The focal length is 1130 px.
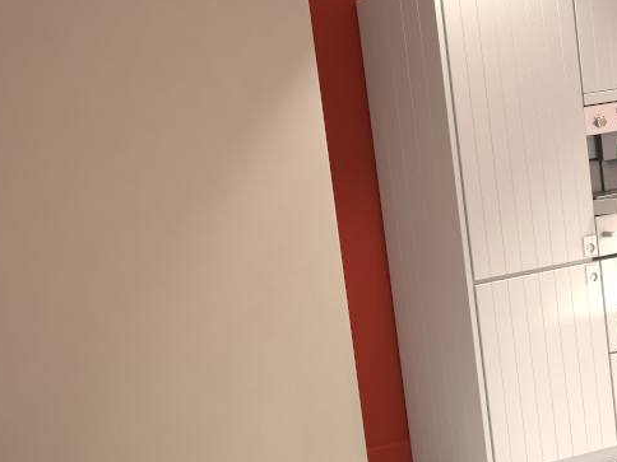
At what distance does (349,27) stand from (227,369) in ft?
5.72

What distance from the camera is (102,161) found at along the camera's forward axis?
4502 millimetres

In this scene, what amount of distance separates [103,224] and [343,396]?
4.30 ft

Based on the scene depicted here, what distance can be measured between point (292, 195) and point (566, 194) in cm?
118

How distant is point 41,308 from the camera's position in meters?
4.42

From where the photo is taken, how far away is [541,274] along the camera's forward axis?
16.3 ft

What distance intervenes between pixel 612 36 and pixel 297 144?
144 centimetres

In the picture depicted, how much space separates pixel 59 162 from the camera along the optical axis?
443 cm

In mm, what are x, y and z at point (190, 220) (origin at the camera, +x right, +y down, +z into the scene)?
(-487, -42, 4654)

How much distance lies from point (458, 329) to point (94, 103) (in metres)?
1.83

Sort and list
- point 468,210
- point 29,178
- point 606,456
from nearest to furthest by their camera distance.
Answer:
point 29,178 < point 468,210 < point 606,456

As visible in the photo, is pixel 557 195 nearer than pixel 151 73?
No

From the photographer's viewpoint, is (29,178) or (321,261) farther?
(321,261)

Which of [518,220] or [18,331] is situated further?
[518,220]

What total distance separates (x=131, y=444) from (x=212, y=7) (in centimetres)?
183

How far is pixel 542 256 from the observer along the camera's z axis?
4963mm

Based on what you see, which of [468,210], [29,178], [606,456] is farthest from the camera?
[606,456]

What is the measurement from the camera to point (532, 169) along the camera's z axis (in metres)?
4.93

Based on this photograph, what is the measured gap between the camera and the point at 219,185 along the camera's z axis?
15.4ft

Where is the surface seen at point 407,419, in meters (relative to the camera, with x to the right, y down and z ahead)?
(0.48, 0.92, 5.58)

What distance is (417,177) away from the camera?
5.08m

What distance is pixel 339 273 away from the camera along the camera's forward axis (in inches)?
194

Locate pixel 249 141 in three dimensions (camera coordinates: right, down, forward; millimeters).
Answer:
(-250, -372, 4745)
